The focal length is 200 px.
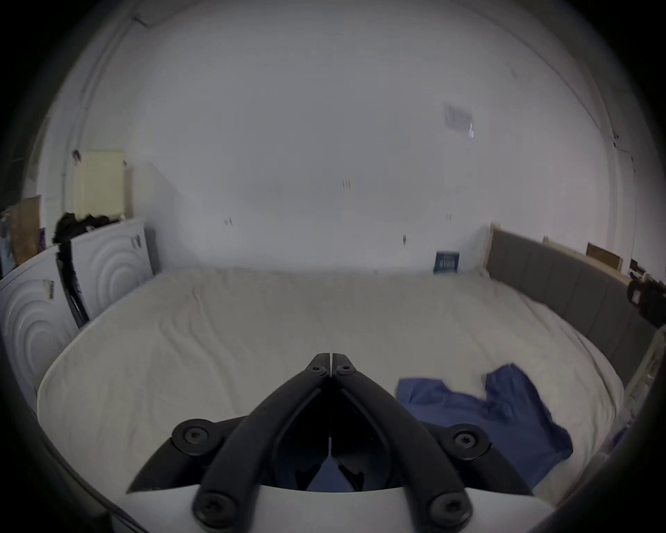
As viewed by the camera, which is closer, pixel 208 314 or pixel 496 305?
pixel 208 314

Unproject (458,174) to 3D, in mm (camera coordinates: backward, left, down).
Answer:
(-916, -726, -544)

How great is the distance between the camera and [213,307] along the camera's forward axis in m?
0.606

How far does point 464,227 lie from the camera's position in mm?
1016

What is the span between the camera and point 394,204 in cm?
97.8

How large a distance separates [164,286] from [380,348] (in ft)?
3.085

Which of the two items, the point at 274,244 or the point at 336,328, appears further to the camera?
the point at 274,244

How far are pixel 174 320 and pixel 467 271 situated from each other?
1508 mm

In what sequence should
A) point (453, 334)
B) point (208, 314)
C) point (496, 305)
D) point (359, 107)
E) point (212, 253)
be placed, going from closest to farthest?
point (453, 334) < point (208, 314) < point (496, 305) < point (359, 107) < point (212, 253)

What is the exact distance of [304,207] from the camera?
97.4cm

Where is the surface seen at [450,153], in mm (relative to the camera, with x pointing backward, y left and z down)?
(-878, -666, -654)

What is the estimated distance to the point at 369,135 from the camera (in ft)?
2.818

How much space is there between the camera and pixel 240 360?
1.328 ft

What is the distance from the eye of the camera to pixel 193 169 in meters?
0.874

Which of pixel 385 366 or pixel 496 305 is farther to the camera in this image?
pixel 496 305

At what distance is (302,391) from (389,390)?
373 mm

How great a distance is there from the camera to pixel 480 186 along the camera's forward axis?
3.059 feet

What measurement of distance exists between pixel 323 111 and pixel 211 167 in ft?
2.237

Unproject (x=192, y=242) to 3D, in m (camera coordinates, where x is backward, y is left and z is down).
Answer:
(-1.017, 0.869, -0.154)

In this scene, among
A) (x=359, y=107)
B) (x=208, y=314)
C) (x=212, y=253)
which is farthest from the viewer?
(x=212, y=253)

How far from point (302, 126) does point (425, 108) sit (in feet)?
2.277

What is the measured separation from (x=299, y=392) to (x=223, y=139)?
4.038ft

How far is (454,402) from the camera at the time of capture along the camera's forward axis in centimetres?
29.6
